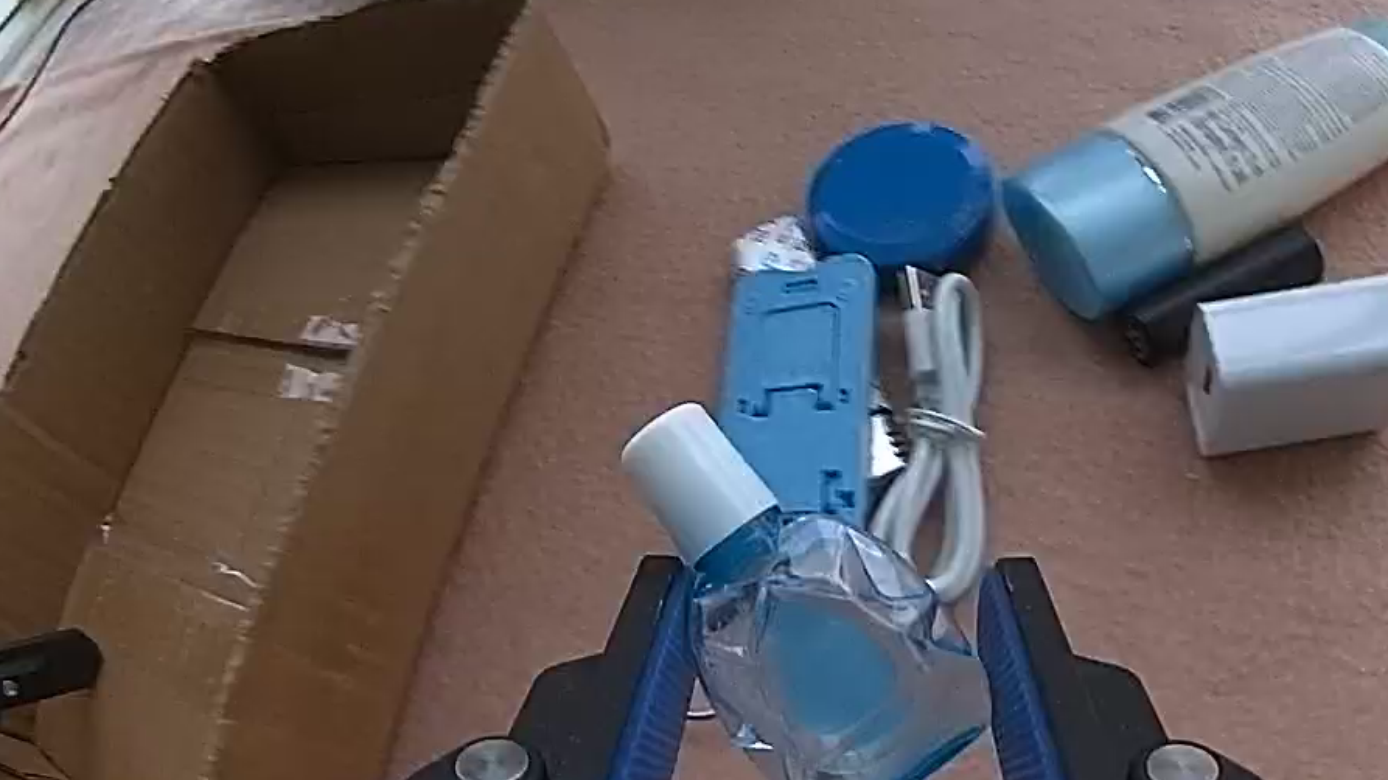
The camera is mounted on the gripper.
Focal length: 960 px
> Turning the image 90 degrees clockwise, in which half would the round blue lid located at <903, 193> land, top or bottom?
bottom
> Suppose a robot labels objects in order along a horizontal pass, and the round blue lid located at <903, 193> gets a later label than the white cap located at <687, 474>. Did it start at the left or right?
left
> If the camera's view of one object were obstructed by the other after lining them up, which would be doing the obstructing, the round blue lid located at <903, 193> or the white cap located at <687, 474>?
the white cap
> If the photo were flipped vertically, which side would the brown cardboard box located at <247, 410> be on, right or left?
left
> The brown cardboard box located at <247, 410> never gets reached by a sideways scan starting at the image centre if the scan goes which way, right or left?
right
